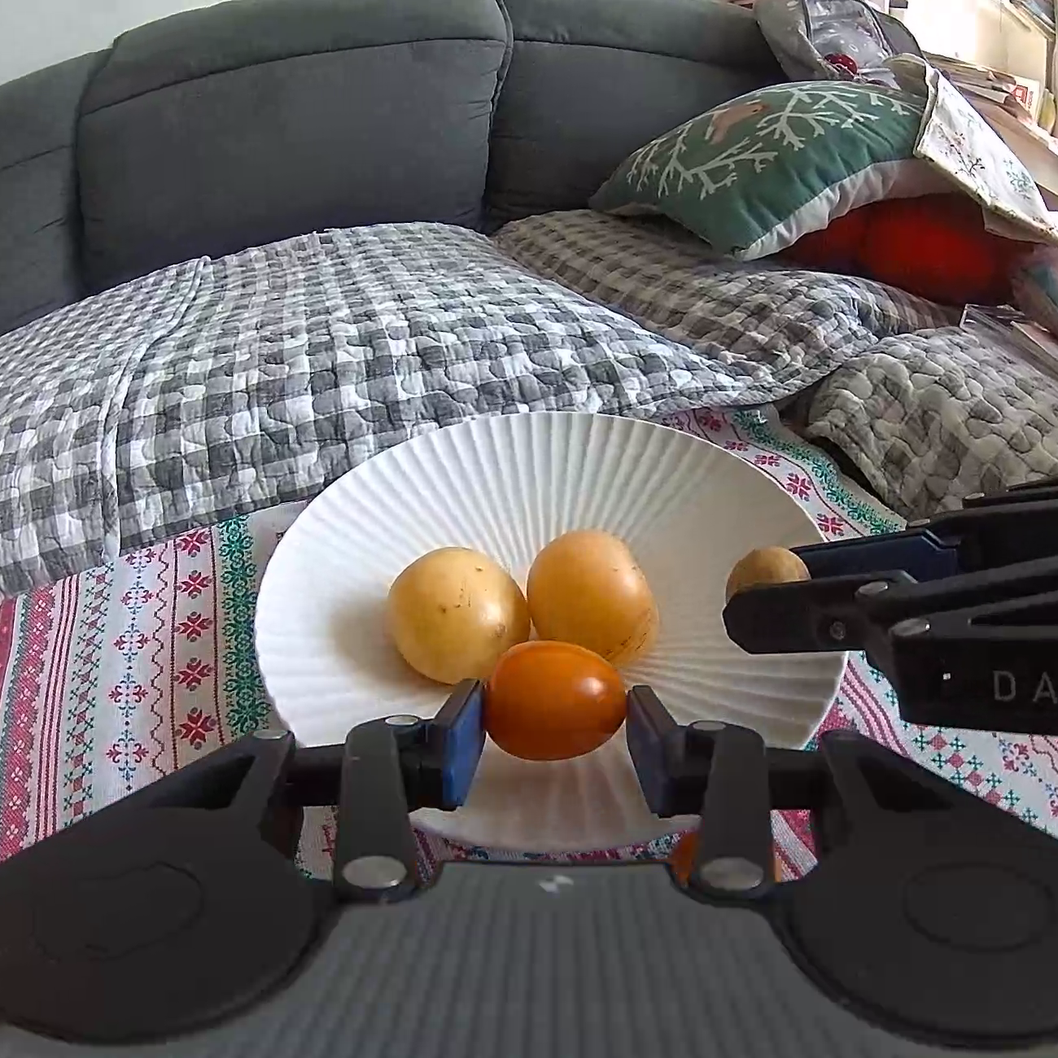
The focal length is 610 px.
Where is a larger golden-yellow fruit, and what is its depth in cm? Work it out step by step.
Location: (457, 611)
Edge pixels: (406, 661), (502, 568)
Apparent size = √((502 − 406)² + (661 − 568)²) = 134 px
Real size ≈ 4.5 cm
Depth = focal length × real size / apparent size = 610 × 4.5 / 134 = 20.5 cm
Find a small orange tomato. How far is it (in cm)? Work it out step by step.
Location: (557, 699)
Edge pixels: (555, 641), (555, 759)
Apparent size = 759 − 641 = 118 px
Real size ≈ 3.0 cm
Depth = focal length × real size / apparent size = 610 × 3.0 / 118 = 15.5 cm
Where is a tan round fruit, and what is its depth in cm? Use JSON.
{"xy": [769, 563], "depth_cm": 15.6}
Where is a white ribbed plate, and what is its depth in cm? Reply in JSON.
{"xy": [498, 487], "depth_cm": 27.6}
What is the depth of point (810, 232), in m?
0.421
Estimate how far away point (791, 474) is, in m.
0.313
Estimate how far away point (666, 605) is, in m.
0.240
